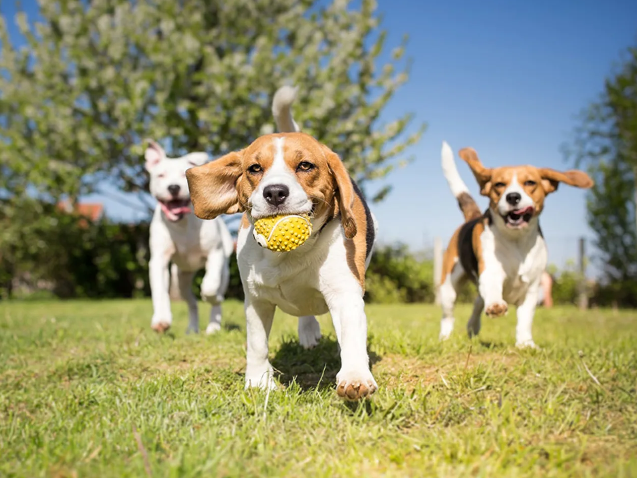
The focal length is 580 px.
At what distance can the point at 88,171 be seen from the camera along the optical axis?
1493 cm

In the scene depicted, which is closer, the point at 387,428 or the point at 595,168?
the point at 387,428

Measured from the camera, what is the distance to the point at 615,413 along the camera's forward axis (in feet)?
9.46

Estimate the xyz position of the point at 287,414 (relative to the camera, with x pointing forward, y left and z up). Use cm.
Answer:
(277, 15, -84)

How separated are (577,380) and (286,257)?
6.21ft

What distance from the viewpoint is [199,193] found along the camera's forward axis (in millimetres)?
3272

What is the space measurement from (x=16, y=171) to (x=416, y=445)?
16711mm

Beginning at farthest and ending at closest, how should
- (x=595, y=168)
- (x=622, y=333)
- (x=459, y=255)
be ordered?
(x=595, y=168) > (x=622, y=333) > (x=459, y=255)

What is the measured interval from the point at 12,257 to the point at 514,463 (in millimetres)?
19603

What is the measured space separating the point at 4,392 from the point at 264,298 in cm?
185

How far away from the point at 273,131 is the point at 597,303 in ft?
36.4

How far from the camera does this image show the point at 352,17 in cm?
1639

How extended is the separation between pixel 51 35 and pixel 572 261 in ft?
52.9

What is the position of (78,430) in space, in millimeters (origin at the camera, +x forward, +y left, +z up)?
(2590, 1100, -876)

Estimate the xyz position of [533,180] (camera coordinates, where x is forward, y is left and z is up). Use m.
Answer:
(4.99, -1.83, 0.50)

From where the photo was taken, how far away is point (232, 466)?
2.08 metres

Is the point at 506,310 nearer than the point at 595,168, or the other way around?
the point at 506,310

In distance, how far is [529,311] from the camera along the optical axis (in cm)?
507

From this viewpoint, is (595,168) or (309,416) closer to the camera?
(309,416)

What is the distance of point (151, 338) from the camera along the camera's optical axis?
5352 millimetres

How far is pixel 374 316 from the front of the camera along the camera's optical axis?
8.75m

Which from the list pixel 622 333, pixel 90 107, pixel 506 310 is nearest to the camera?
pixel 506 310

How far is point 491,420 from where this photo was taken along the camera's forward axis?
8.63ft
